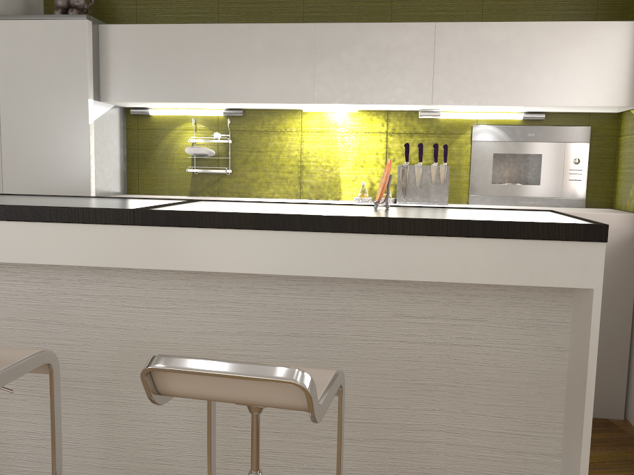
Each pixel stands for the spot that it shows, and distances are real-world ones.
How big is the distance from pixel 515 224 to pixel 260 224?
78cm

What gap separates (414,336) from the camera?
6.92ft

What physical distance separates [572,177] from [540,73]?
2.26ft

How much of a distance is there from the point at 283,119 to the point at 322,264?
6.46 ft

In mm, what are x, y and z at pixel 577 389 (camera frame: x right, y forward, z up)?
(835, 1936, -487)

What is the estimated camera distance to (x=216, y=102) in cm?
340

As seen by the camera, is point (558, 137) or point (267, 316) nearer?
point (267, 316)

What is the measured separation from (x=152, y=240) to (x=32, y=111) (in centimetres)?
192

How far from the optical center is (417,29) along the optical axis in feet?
10.6

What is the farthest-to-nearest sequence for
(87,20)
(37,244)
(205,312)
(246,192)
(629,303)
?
(246,192) → (87,20) → (629,303) → (205,312) → (37,244)

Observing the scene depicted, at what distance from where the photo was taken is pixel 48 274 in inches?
89.1

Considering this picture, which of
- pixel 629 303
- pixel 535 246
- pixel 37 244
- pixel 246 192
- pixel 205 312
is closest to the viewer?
pixel 535 246

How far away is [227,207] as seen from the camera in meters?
2.20

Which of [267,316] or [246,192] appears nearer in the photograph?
[267,316]

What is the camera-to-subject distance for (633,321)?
3147 mm

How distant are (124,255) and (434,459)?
1.29m

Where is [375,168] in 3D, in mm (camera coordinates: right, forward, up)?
(353, 3659, 415)

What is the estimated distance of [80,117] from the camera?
338 centimetres

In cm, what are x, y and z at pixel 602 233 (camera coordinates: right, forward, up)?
(85, 179, 1)

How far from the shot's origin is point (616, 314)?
123 inches

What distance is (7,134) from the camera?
3442 mm

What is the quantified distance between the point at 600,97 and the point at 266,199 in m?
1.92

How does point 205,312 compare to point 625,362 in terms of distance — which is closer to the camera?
point 205,312
